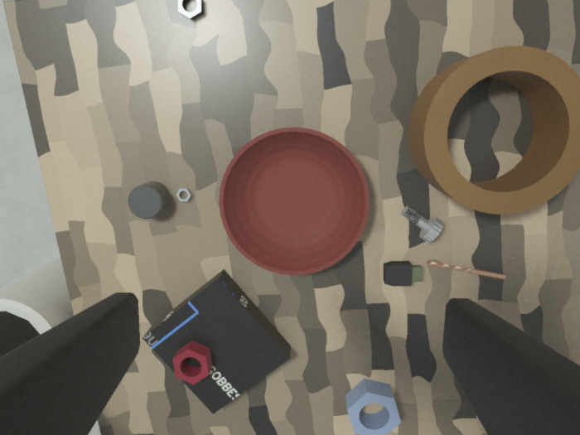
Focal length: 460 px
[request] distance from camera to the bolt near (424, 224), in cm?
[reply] 34.3 centimetres
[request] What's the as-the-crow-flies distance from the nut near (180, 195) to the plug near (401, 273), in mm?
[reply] 179 millimetres
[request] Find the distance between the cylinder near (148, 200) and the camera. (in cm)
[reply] 33.9 centimetres
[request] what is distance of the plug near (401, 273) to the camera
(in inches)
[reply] 13.9 inches
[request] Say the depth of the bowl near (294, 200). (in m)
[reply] 0.353 metres
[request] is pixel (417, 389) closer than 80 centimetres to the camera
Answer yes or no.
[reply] yes
